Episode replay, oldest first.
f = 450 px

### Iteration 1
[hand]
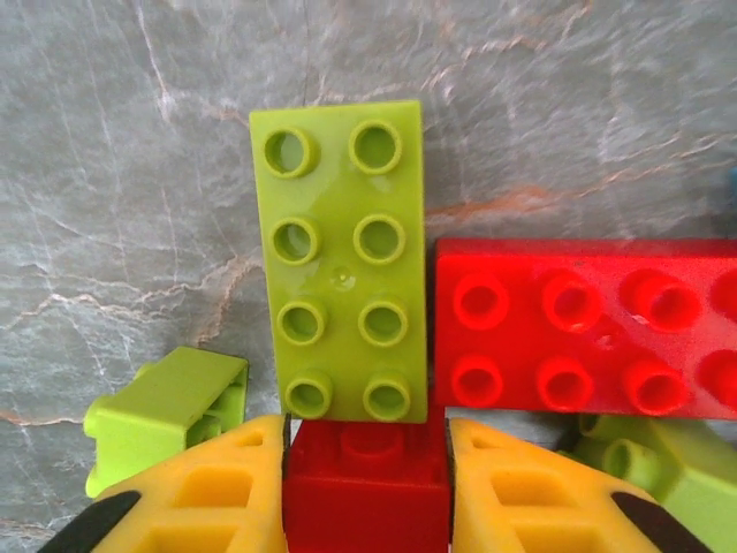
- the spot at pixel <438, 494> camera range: 72 millimetres

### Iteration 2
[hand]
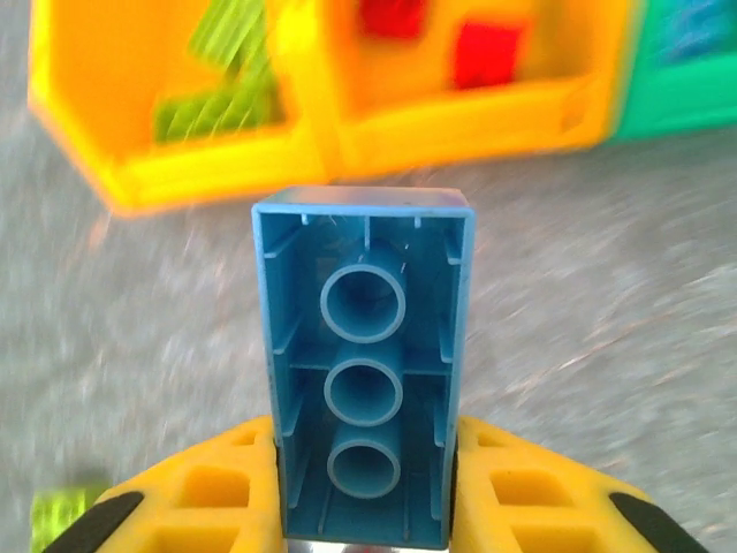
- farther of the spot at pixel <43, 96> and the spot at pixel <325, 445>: the spot at pixel <43, 96>
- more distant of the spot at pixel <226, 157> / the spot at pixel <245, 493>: the spot at pixel <226, 157>
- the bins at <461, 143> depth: 199 millimetres
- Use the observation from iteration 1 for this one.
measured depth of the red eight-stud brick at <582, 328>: 82 millimetres

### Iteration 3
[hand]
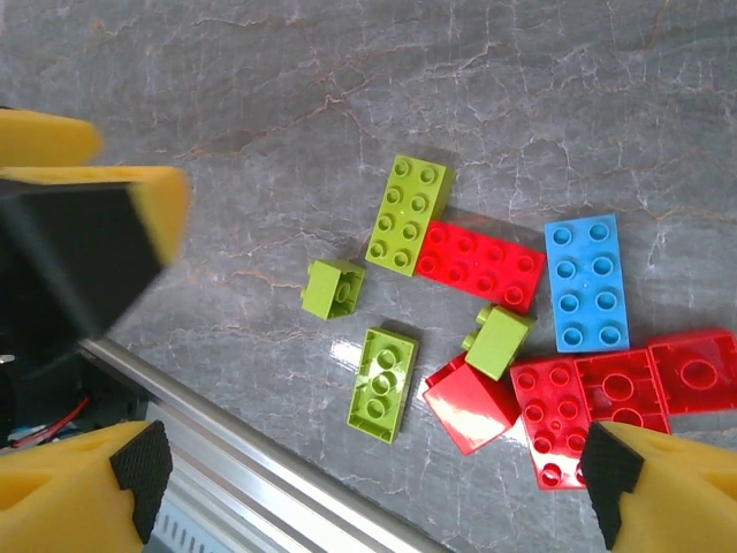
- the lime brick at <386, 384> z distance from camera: 276 millimetres
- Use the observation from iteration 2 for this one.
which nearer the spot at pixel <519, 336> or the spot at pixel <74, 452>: the spot at pixel <519, 336>
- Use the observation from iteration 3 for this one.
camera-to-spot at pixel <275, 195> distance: 319 millimetres
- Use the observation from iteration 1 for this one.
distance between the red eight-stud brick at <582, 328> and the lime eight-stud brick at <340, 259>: 46 millimetres
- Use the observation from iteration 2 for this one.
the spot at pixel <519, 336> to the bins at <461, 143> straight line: 96 millimetres
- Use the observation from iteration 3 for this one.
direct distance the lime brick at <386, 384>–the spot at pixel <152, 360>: 227 millimetres
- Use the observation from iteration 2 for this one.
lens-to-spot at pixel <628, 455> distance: 204 millimetres
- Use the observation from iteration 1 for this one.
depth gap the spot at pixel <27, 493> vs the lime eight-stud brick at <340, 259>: 54 millimetres
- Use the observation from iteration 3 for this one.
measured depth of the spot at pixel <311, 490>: 313 millimetres
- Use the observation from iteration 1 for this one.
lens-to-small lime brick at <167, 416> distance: 90 millimetres
